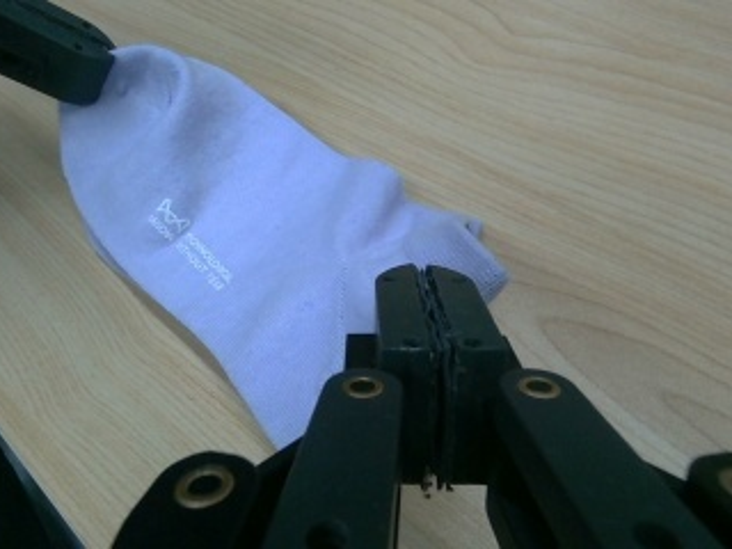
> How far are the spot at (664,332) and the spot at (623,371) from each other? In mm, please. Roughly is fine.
19
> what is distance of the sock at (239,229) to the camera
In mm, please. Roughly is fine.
175
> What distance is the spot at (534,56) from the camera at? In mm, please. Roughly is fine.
213
